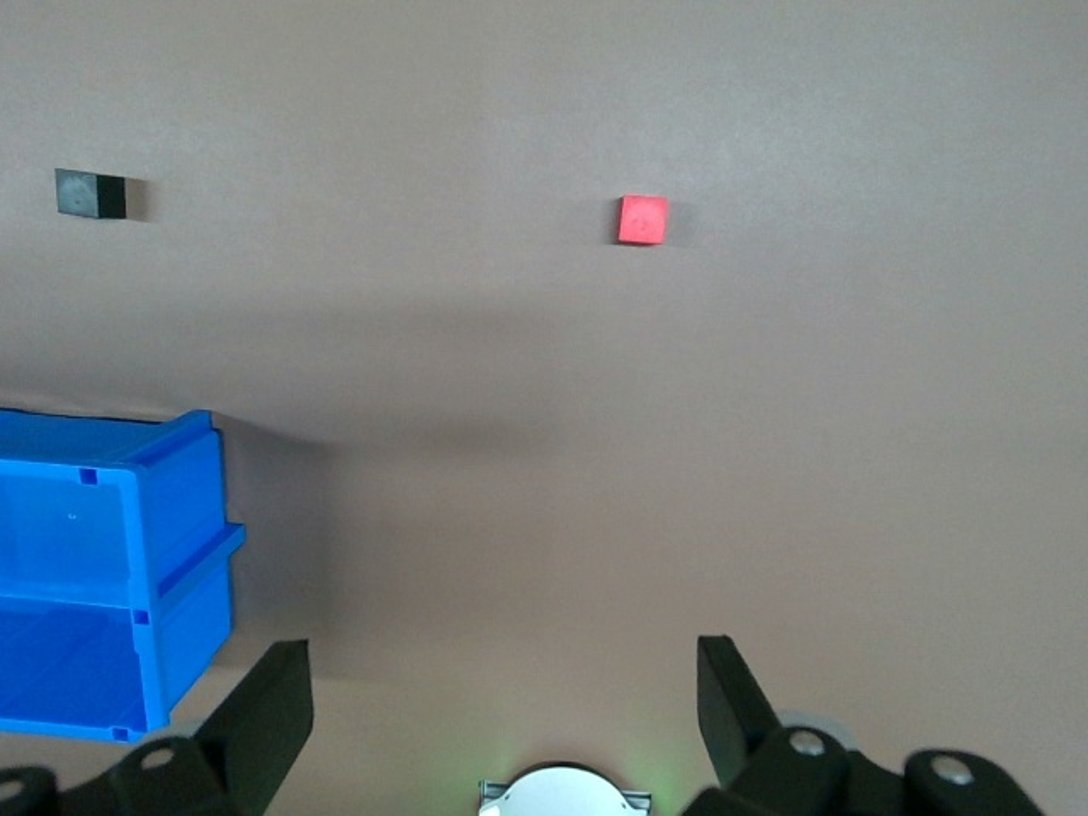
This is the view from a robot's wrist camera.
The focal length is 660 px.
Width of the small bright red cube seen at (x=643, y=213) please.
Answer:
Just about 1.4 inches.
Is the small bright red cube seen at (x=643, y=213) nearer to the camera than the blue bin seen at (x=96, y=577), or the other way round?
Answer:
Going with the small bright red cube.
Let me check the distance from the small bright red cube seen at (x=643, y=213) to the blue bin seen at (x=96, y=577).
Answer:
roughly 25.2 inches
